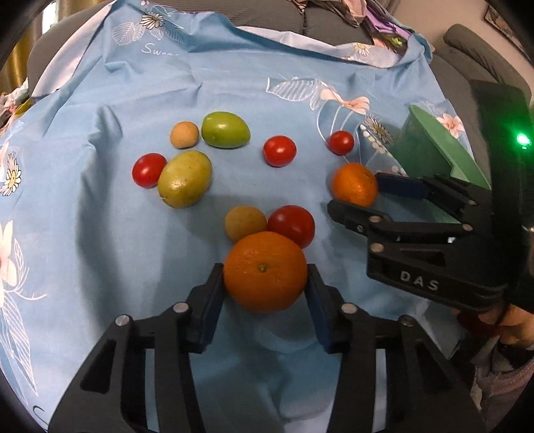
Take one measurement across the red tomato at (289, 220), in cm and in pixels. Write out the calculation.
Real span ≈ 3.1 cm
Edge pixels: (273, 212), (314, 234)
Span in pixels = √((314 − 273)² + (234 − 212)²) = 47 px
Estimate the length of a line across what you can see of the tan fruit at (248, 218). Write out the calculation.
Real span ≈ 2.7 cm
Edge pixels: (224, 229), (263, 213)
Span in pixels = √((263 − 224)² + (229 − 213)²) = 42 px
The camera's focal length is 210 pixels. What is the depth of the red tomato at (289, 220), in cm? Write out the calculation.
Distance from the camera = focal length × real span / span in pixels = 210 × 3.1 / 47 = 13.9 cm
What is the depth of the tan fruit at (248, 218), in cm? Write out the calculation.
Distance from the camera = focal length × real span / span in pixels = 210 × 2.7 / 42 = 13.5 cm
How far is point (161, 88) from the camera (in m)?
0.17
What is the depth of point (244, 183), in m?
0.16
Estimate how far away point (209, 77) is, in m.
0.22
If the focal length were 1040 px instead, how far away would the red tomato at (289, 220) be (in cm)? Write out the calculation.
Distance from the camera = focal length × real span / span in pixels = 1040 × 3.1 / 47 = 68.6 cm
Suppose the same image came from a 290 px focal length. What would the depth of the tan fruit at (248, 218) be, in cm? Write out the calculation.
Distance from the camera = focal length × real span / span in pixels = 290 × 2.7 / 42 = 18.6 cm
